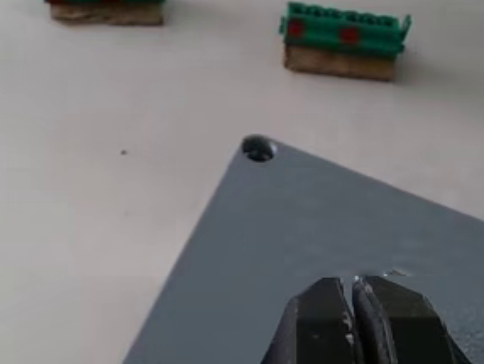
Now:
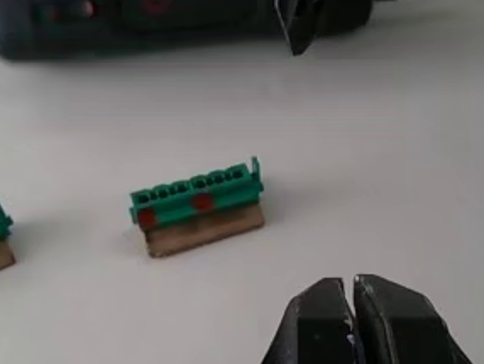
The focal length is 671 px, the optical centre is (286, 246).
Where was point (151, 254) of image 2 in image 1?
[285, 64]
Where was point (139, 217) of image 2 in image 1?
[288, 25]
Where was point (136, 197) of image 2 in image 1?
[292, 6]
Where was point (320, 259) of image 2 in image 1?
[432, 134]
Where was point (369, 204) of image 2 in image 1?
out of view
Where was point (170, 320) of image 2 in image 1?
[283, 122]
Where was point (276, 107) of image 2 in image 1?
out of view
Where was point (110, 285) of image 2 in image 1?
[240, 75]
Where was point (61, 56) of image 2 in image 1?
out of view
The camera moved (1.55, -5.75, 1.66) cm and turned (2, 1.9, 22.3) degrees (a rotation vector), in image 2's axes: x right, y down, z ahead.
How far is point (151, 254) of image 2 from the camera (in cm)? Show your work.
Match in image 1: (285, 64)
Lens distortion: small
Corrected for the turn = (285, 64) rotated by (-2, -1.9, -22.3) degrees = (199, 106)
Parallax in y = 106 - 254 = -148 px
Pixels from centre = 106 - 246 = -140 px
Depth = (focal length × move down - pixels from centre × move ahead) / parallax = (671 × (-5.75) - (-140) × 1.66) / (-148) = (-3858.25 - (-232.4)) / (-148) = -3625.85 / (-148) = 24.5 cm
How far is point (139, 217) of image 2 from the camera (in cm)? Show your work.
Match in image 1: (288, 25)
Lens distortion: small
Corrected for the turn = (288, 25) rotated by (-2, -1.9, -22.3) degrees = (188, 69)
Parallax in y = 69 - 217 = -148 px
Pixels from centre = 69 - 246 = -177 px
Depth = (focal length × move down - pixels from centre × move ahead) / parallax = (671 × (-5.75) - (-177) × 1.66) / (-148) = (-3858.25 - (-293.82)) / (-148) = -3564.43 / (-148) = 24.1 cm
